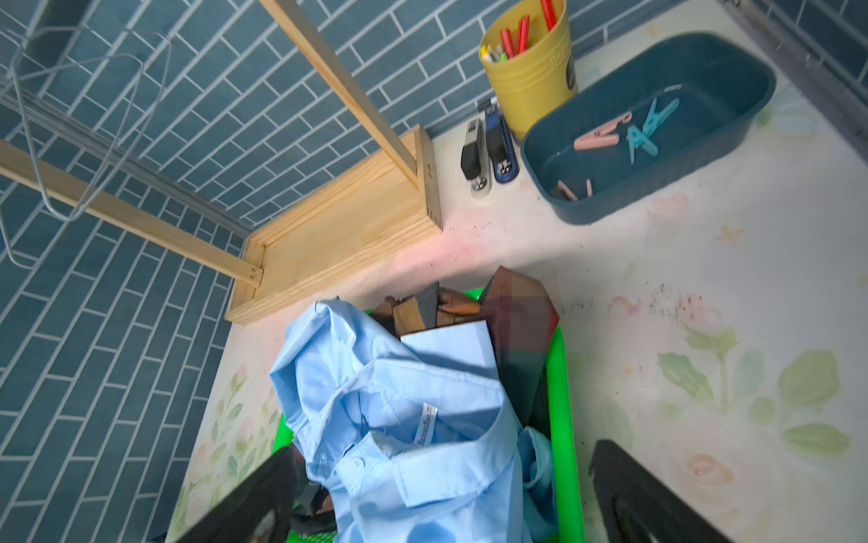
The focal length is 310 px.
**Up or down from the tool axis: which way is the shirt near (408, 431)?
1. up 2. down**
2

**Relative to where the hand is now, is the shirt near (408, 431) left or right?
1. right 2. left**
2

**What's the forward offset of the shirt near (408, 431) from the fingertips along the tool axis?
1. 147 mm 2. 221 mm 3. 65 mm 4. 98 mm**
1

